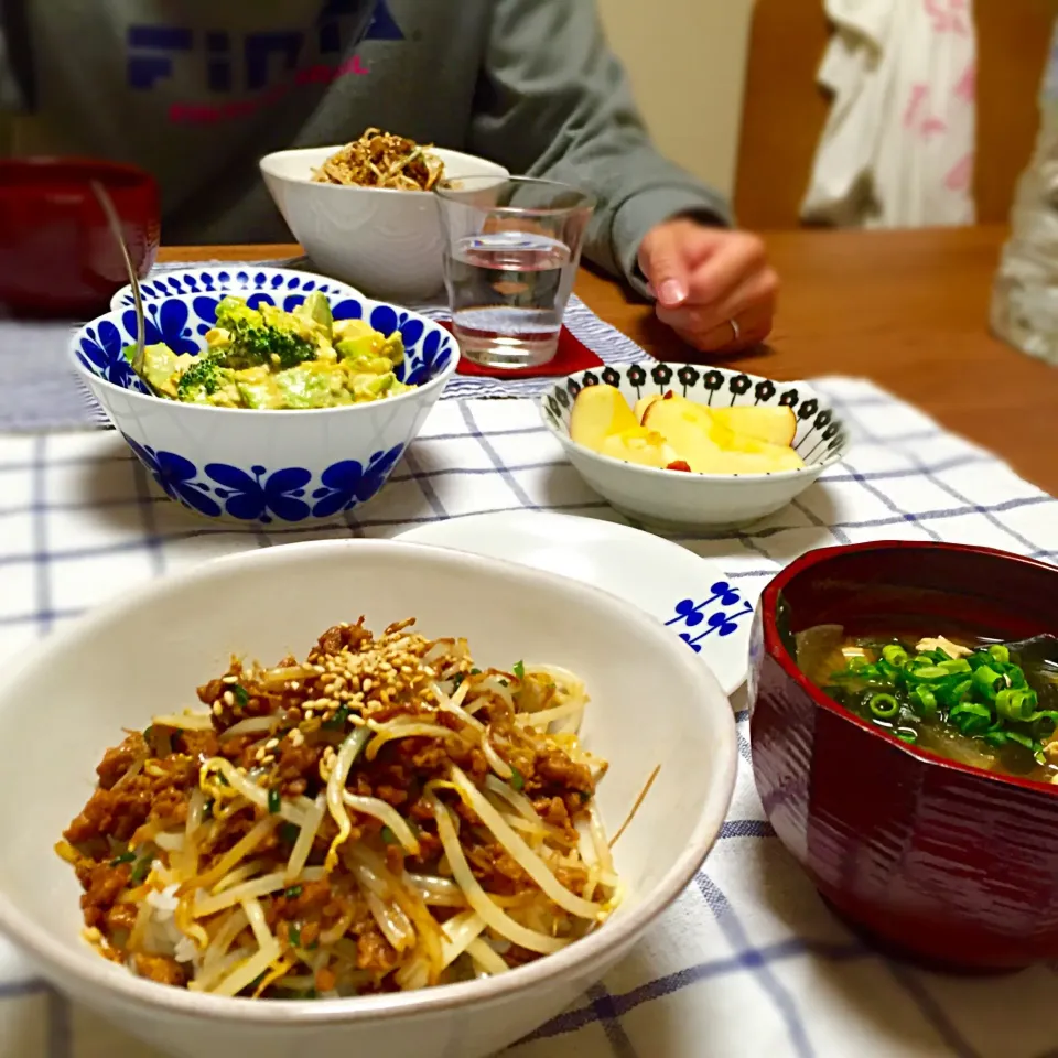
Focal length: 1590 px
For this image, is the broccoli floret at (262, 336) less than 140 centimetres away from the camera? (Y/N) Y.
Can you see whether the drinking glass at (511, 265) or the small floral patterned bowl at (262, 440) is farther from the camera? The drinking glass.
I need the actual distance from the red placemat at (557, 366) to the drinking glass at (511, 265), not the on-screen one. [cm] 5.2 centimetres.
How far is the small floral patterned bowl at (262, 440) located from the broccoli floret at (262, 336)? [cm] 6.8 centimetres.
